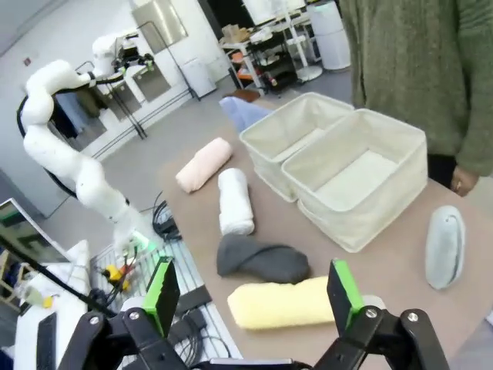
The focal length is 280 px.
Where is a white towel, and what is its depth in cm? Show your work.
Position in the image: (235, 207)
Endpoints: (220, 204), (249, 200)
Size in the image = √((249 - 220)² + (204 - 200)²) = 29 px
Physical size ≈ 7.6 cm
Distance = focal length × physical size / size in the image = 280 × 7.6 / 29 = 73.4 cm
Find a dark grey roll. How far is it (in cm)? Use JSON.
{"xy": [280, 264], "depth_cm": 54.5}
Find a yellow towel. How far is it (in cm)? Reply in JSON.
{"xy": [267, 304], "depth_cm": 48.0}
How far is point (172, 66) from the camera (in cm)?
395.6
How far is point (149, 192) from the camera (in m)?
2.771
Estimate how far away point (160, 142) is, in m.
3.556
